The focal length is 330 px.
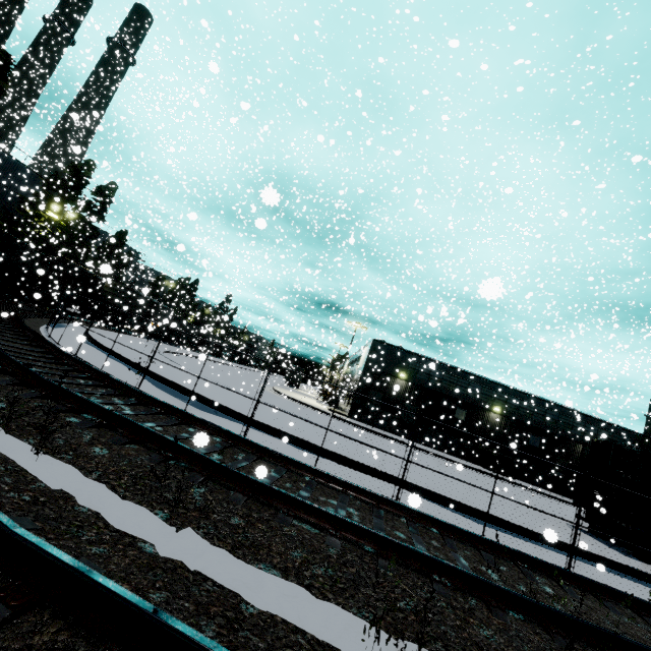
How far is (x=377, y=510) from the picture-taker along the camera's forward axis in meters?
6.07

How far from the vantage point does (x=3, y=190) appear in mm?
34062

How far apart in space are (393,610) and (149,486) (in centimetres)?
314

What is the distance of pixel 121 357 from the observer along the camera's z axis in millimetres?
15617

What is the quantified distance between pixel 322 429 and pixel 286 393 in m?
20.1

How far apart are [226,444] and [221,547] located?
11.4 feet

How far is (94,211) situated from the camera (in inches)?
1559

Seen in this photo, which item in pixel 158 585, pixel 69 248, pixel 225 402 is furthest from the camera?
pixel 69 248

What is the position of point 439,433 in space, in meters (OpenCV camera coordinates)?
(10.72, 10.15, 30.50)

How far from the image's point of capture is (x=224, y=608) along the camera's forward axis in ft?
8.48

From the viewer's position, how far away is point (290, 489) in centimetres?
567

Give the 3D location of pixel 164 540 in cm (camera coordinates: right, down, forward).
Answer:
(-160, 214, 323)

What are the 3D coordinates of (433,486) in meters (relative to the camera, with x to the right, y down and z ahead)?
(3.57, 5.31, 10.73)

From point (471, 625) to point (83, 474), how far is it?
15.5ft

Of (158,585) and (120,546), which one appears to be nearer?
(158,585)

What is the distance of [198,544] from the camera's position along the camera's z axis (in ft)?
11.0

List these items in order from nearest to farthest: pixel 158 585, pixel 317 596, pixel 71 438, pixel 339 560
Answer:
pixel 158 585, pixel 317 596, pixel 339 560, pixel 71 438

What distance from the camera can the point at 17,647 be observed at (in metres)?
1.72

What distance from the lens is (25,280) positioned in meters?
26.7

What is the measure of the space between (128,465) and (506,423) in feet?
111

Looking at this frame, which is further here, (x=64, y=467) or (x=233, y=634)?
(x=64, y=467)

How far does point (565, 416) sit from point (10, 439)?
39.1 meters

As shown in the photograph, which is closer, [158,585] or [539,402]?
[158,585]
